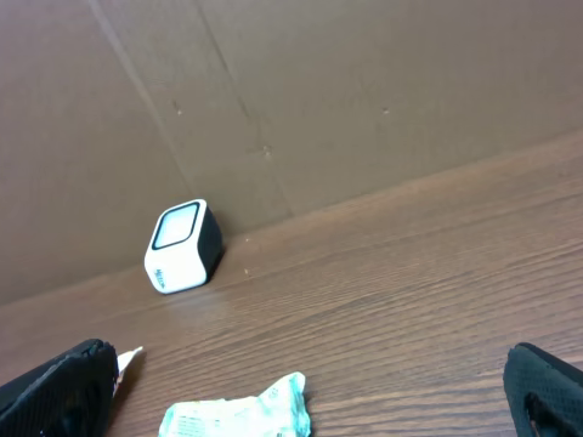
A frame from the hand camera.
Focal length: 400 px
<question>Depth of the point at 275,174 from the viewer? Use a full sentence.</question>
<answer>Along the camera's viewing axis, the point at 275,174 is 64 cm out.</answer>
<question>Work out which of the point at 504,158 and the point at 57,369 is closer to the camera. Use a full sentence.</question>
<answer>The nearer to the camera, of the point at 504,158 and the point at 57,369, is the point at 57,369.</answer>
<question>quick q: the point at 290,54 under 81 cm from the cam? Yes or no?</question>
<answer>Yes</answer>
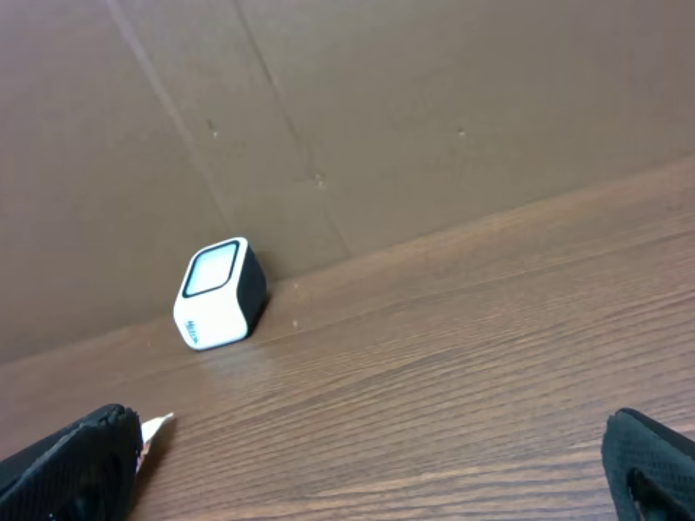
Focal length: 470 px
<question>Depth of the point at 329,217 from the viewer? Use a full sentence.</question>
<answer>Along the camera's viewing axis, the point at 329,217 is 65 cm out.</answer>
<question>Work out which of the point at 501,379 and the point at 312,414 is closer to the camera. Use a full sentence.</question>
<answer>The nearer to the camera, of the point at 501,379 and the point at 312,414, is the point at 501,379.</answer>
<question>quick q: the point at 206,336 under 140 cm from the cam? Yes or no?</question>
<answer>Yes</answer>
